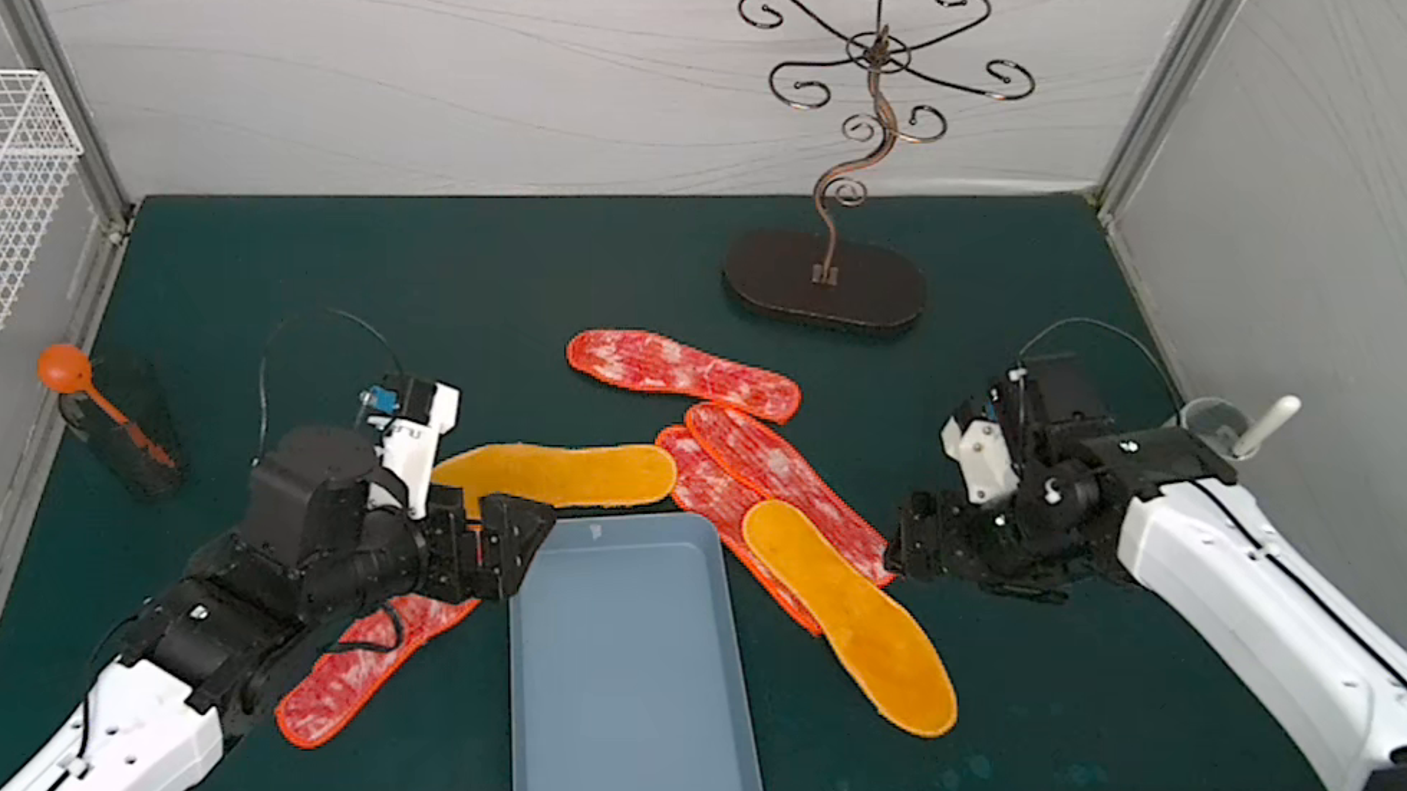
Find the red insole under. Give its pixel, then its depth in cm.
(698, 488), 99.5 cm
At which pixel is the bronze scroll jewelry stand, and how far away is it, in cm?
(801, 273), 115.4 cm
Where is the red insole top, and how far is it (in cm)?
(618, 358), 109.2 cm
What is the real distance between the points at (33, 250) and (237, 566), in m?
0.317
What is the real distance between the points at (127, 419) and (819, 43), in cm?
70.5
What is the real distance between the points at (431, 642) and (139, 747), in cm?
40.6
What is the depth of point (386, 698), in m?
0.878
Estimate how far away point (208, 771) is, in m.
0.545
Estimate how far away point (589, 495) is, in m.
0.992
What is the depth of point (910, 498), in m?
0.789
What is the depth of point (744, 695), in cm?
83.4
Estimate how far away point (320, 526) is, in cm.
59.5
